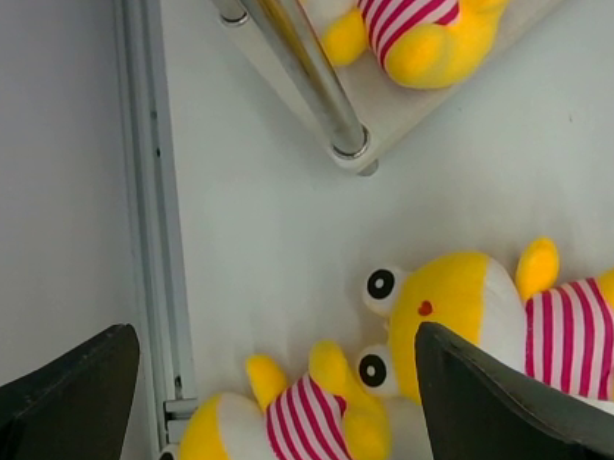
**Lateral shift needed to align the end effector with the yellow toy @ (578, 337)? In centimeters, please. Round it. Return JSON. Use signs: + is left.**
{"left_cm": -20}

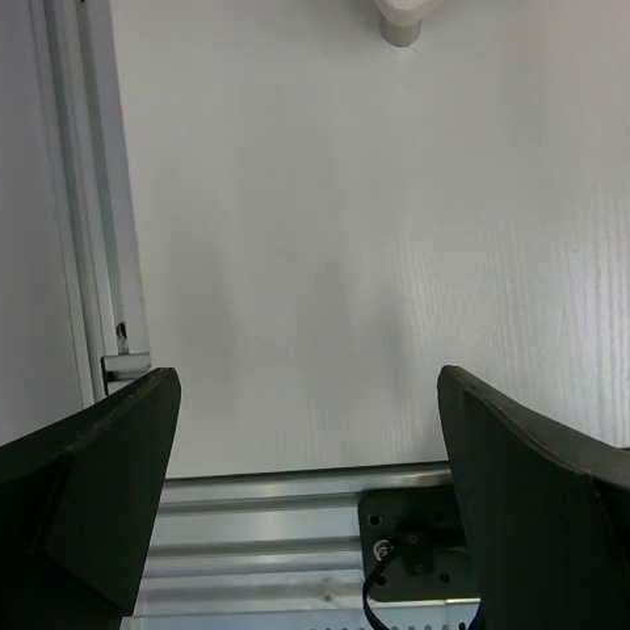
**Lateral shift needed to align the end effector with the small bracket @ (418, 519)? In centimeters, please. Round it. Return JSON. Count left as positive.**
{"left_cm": -7}

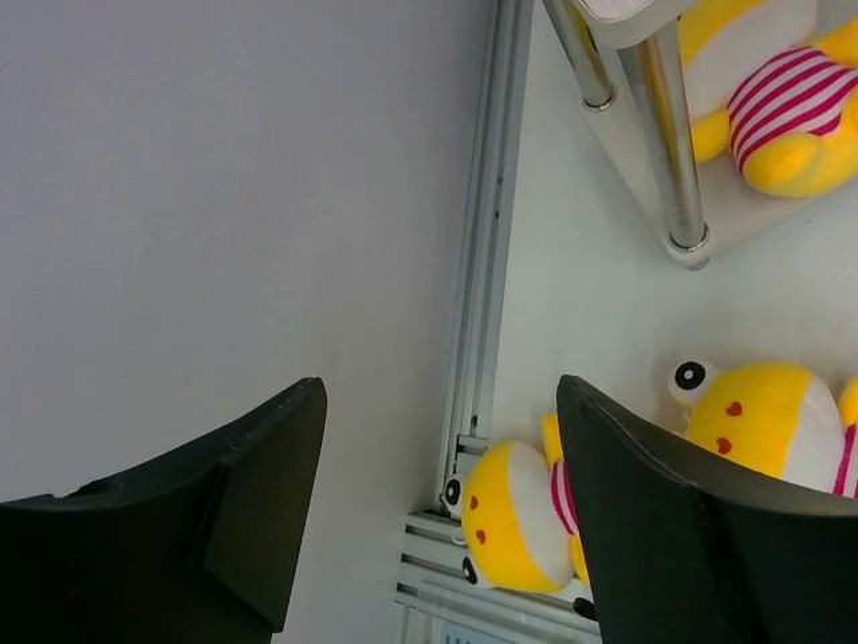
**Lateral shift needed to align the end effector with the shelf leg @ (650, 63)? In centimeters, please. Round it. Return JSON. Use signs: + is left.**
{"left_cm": -9}

